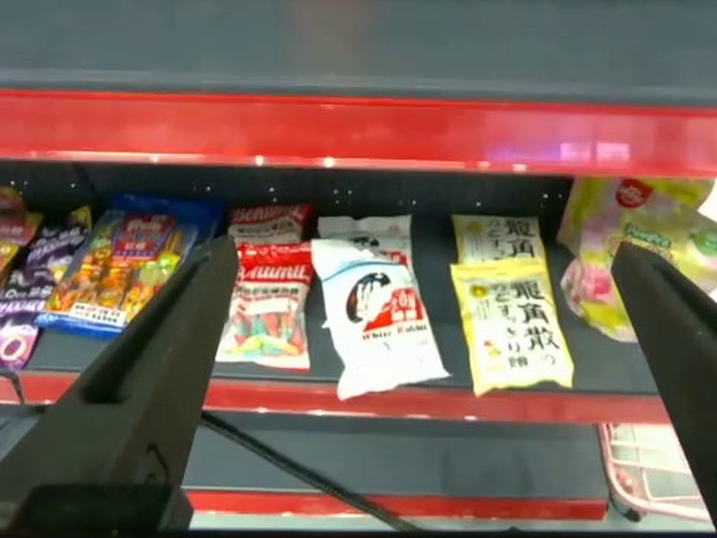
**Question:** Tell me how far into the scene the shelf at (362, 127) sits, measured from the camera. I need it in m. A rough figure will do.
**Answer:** 0.25 m from the camera.

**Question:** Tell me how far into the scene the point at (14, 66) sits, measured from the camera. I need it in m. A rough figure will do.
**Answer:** 0.27 m from the camera.

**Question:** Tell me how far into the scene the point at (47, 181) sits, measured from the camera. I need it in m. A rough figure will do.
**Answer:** 0.65 m from the camera.

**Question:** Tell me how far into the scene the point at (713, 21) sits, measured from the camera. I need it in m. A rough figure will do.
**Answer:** 0.26 m from the camera.

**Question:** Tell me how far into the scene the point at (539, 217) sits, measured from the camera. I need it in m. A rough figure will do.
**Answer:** 0.62 m from the camera.

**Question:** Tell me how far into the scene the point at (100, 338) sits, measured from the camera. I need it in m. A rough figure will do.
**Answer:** 0.55 m from the camera.

